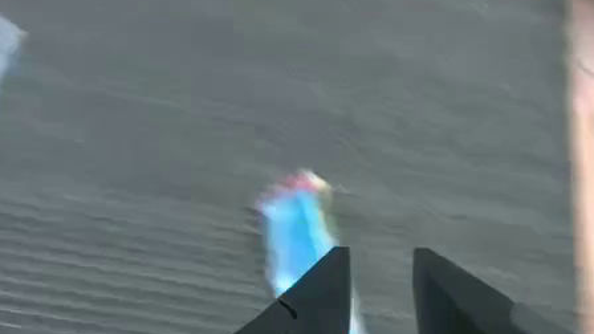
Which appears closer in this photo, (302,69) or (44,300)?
(44,300)

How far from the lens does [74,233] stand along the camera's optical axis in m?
0.26

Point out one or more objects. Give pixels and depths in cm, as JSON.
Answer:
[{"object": "bar", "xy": [300, 235], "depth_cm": 26.0}]

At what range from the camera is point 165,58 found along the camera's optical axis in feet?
1.02

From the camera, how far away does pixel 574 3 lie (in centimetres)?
36.8

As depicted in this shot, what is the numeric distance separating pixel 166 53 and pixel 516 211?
10.46 inches

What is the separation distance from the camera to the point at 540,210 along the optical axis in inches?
11.20

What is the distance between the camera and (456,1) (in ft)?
1.17

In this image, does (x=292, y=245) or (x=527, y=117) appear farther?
(x=527, y=117)

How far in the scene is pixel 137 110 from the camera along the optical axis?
11.56 inches

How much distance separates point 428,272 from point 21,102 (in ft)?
0.95

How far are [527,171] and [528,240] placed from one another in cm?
5.2

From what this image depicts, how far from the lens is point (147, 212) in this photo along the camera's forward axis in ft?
0.87

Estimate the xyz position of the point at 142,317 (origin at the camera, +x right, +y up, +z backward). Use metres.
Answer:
(-0.084, -0.083, -0.242)

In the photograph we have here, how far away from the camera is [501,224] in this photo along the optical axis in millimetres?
278

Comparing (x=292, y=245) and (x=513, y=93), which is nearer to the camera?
(x=292, y=245)

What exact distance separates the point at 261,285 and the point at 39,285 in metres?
0.12

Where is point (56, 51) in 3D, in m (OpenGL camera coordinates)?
(-0.159, 0.077, -0.308)
